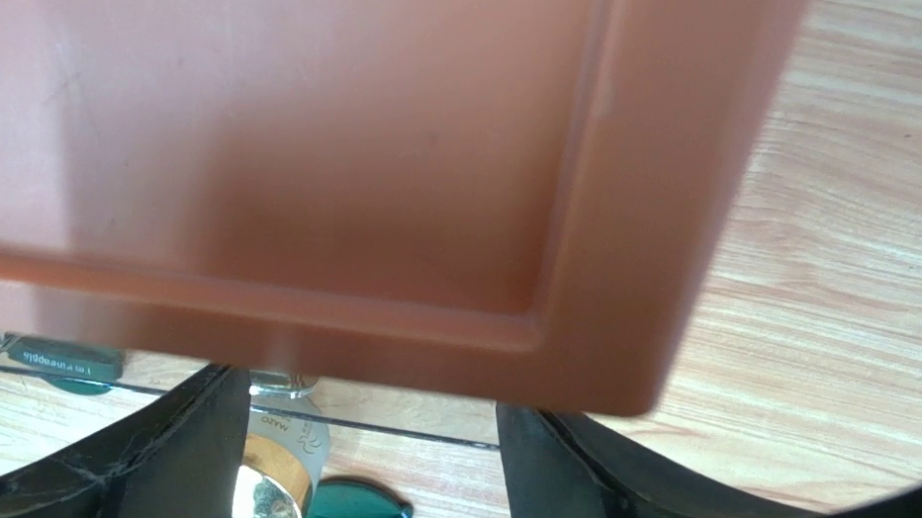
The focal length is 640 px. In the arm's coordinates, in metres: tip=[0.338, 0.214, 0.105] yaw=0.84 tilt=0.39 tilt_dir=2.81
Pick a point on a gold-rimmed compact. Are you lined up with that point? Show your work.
Gold-rimmed compact: pixel (271, 490)
Where the gripper would land: (413, 230)
Offset right in the picture ≈ -0.048 m
Offset up in the picture ≈ -0.092 m
Picture right, in the arm's axes = (cos(yaw), sin(yaw)) = (cos(0.84), sin(0.84)) = (0.667, 0.745)
Picture up, in the arm's axes = (-sin(yaw), cos(yaw)) = (-0.745, 0.667)
Move = offset right × picture right + offset up × picture up = -0.048 × (0.667, 0.745) + (-0.092) × (-0.745, 0.667) = (0.037, -0.097) m
Target = tip + move = (0.338, 0.214) + (0.037, -0.097) = (0.375, 0.117) m
Distance to move = √(0.037² + (-0.097)²) = 0.104 m
Lined up (within 0.02 m)? 0.104 ≥ 0.02, so no
